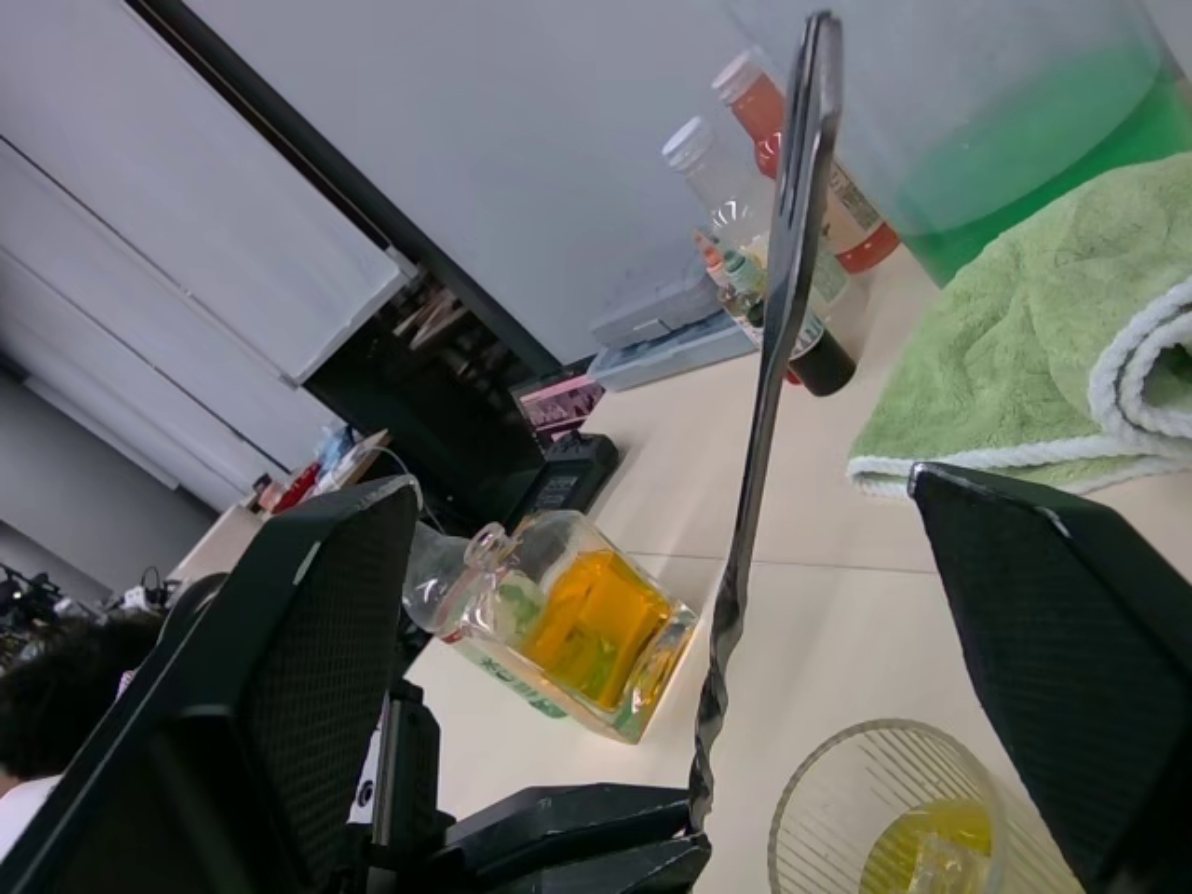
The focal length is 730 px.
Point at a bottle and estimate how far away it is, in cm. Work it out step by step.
Position in the image: (544, 600)
Edge pixels: (464, 548), (670, 671)
Size in the image = sqrt((670 - 464)^2 + (671 - 548)^2) = 240 px
Real size ≈ 14.8 cm
Distance = focal length * real size / size in the image = 730 * 14.8 / 240 = 45.0 cm
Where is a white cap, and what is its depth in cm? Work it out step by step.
Position in the image: (693, 138)
Edge pixels: (668, 163), (706, 125)
Size in the image = sqrt((706 - 668)^2 + (163 - 125)^2) = 54 px
Real size ≈ 3.8 cm
Distance = focal length * real size / size in the image = 730 * 3.8 / 54 = 51.4 cm
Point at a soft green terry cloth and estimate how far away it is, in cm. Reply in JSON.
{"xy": [1045, 373], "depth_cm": 34.2}
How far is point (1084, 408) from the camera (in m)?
0.31
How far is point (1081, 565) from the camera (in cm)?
6.8
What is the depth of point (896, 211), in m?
0.48
